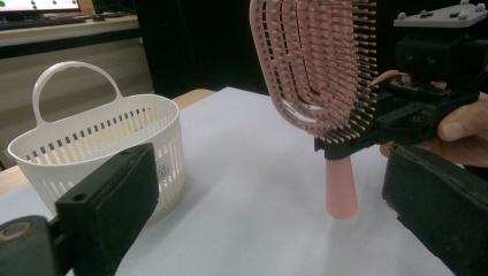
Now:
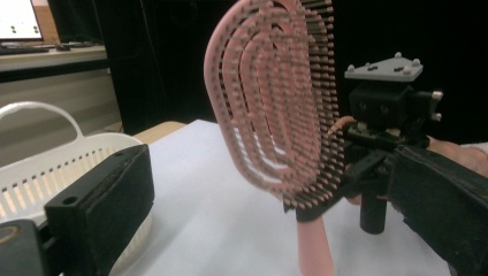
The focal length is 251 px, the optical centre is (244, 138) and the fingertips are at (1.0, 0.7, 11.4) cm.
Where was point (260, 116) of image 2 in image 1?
[298, 57]
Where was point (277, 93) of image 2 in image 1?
[316, 35]
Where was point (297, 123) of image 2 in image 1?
[334, 66]
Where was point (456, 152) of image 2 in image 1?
out of view
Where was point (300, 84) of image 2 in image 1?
[341, 27]
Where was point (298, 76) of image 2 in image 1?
[339, 19]
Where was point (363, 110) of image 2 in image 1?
[408, 61]
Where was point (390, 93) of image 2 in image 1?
[441, 42]
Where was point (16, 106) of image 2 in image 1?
[64, 64]
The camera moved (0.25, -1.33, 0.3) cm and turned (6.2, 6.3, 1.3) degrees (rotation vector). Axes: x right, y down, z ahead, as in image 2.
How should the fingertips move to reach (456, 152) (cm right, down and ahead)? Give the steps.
Same point in image 1: out of view, so can't triangulate
Depth ≈ 21.0 cm
Right of the camera ≈ 18.0 cm
Down from the camera ≈ 1.2 cm
From the fingertips = (right, down, depth) − fingertips = (18.0, 1.2, 21.0) − (1.0, 0.7, 11.4) = (17.0, 0.5, 9.6) cm
Between the fingers? no
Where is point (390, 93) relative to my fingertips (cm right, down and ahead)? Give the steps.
Same point in image 1: (441, 42)
Lens distortion: small, but the parallax is too slight for a reliable depth
Depth ≈ 19.5 cm
Right of the camera ≈ 11.5 cm
Down from the camera ≈ -3.5 cm
From the fingertips = (right, down, depth) − fingertips = (11.5, -3.5, 19.5) − (1.0, 0.7, 11.4) = (10.5, -4.2, 8.1) cm
Between the fingers? no
